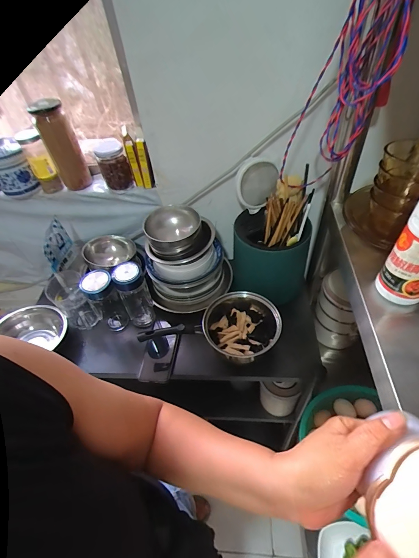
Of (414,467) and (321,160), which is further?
(321,160)

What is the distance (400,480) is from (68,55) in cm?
89.8

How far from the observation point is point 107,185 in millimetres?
800

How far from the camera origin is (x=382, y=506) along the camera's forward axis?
0.650 feet

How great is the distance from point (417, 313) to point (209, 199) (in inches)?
20.70

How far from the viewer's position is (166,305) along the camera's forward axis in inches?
31.12

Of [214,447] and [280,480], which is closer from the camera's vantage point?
[280,480]

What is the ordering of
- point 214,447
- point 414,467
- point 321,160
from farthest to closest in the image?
point 321,160 > point 214,447 > point 414,467

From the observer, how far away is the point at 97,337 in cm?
77.6

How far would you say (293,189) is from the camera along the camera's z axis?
0.652 metres

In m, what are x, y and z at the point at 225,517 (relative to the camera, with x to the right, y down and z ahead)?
(0.060, 0.887, 1.120)

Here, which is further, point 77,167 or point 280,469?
point 77,167

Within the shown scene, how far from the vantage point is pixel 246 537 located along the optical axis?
1.065 metres

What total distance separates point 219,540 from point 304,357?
84.4cm

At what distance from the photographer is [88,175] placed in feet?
2.651

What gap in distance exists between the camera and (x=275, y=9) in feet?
1.439

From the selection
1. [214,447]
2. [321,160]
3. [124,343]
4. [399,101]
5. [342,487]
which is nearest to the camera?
[342,487]

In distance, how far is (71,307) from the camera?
73.3 cm

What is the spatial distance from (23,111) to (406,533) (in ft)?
2.998

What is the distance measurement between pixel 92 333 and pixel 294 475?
2.115 feet

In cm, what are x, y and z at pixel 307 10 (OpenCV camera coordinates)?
(16.2, -44.1, 49.5)

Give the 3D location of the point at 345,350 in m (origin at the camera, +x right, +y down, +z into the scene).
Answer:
(0.429, 0.227, 0.952)

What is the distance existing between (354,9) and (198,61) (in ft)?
0.831
